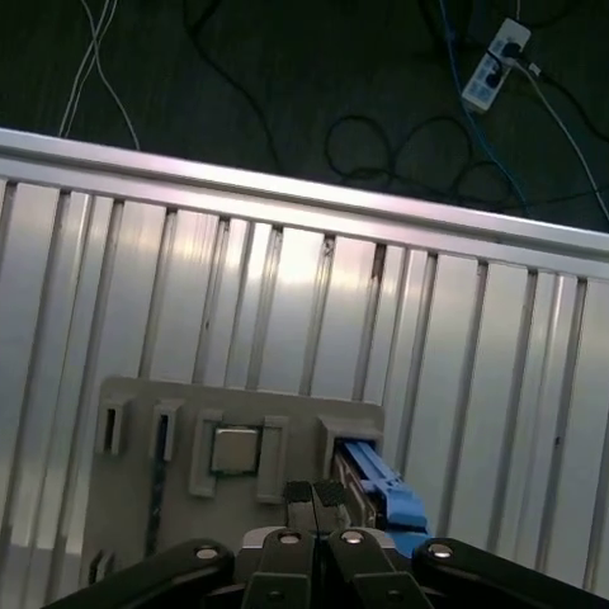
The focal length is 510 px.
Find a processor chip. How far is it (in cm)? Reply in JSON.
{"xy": [235, 449], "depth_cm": 35.6}
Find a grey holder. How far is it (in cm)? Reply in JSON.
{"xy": [258, 396], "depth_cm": 36.7}
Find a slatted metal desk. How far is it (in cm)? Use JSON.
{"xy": [486, 381], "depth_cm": 38.3}
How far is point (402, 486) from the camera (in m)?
0.238
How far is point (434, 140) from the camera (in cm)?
123.5
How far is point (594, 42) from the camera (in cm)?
126.1
